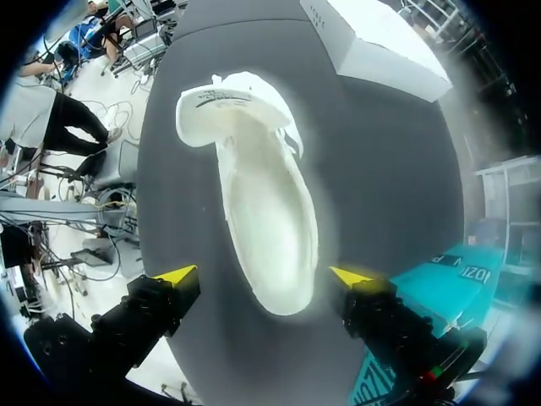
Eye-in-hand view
Point column 199, row 195 sits 0.240 m from the camera.
Looking through the camera, point column 358, row 96 is about 0.243 m away.
Straight-line distance, point column 325, row 258 to point column 358, row 96: 0.279 m.
Judging by eye, point column 273, row 342 is 0.227 m from the camera.
